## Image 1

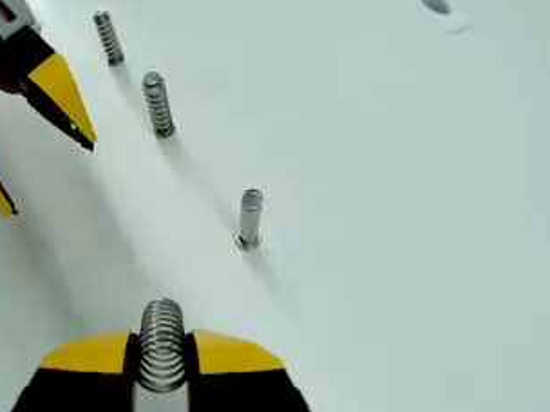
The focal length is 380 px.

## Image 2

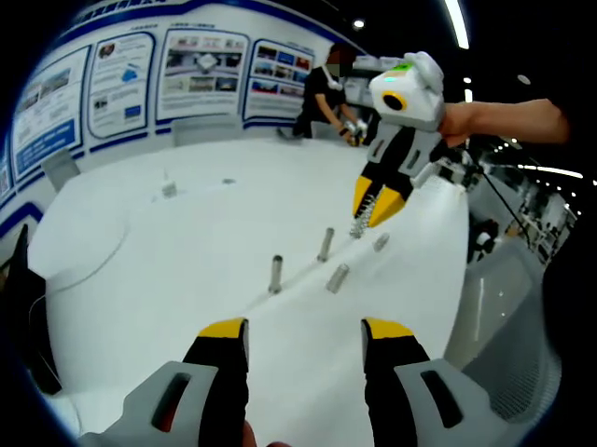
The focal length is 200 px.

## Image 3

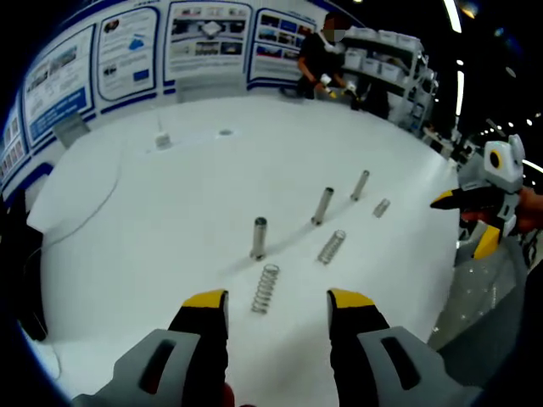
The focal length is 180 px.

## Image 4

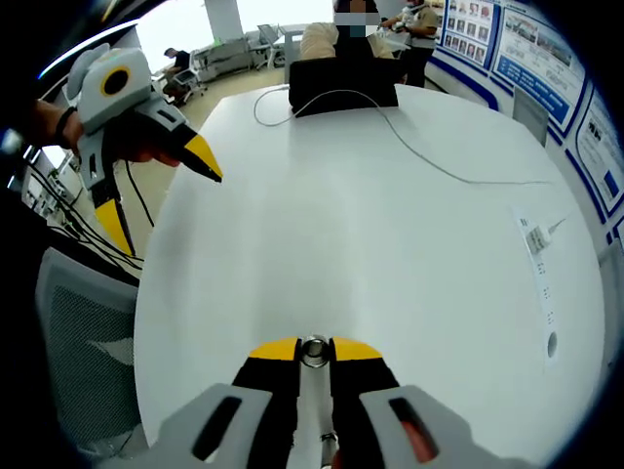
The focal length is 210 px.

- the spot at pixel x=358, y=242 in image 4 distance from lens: 20.9 cm.
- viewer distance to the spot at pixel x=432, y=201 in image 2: 69.9 cm.
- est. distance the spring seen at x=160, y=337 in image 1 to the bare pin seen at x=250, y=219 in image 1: 9.7 cm.
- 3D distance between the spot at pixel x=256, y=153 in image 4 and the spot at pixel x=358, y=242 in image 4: 20.9 cm.
